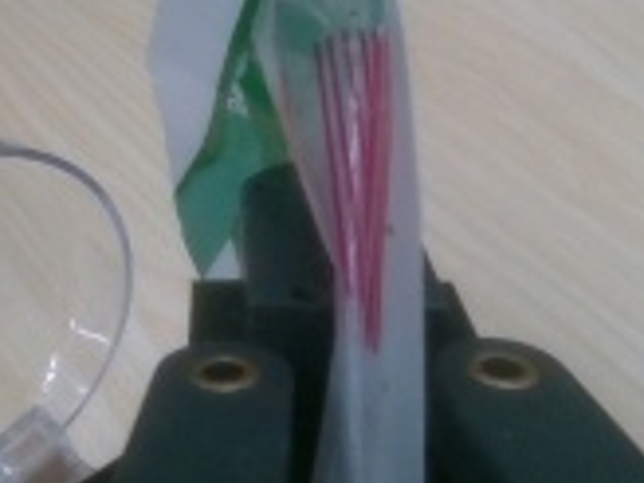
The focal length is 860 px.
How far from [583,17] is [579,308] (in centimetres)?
17.5

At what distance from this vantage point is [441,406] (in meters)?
0.072

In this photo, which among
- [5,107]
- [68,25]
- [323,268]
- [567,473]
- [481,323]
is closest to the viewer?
[567,473]

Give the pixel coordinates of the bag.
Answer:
(284, 33)

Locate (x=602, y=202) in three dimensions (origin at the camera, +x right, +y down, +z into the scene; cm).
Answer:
(11.5, -1.7, 36.7)

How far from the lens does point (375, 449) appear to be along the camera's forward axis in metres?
0.076

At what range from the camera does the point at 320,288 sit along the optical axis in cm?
8.4

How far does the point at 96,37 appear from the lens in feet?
1.406

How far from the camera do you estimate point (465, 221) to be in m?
0.360

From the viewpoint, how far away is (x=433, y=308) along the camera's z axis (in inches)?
3.22

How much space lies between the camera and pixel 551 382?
0.240 feet

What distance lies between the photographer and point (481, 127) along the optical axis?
1.285 ft

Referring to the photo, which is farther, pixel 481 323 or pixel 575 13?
pixel 575 13

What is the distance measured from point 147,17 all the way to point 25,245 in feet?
0.498

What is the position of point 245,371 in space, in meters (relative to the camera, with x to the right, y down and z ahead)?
(-0.007, 0.011, 0.073)

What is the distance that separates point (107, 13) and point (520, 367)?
410 millimetres

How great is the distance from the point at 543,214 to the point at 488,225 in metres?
0.024

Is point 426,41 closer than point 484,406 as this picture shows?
No
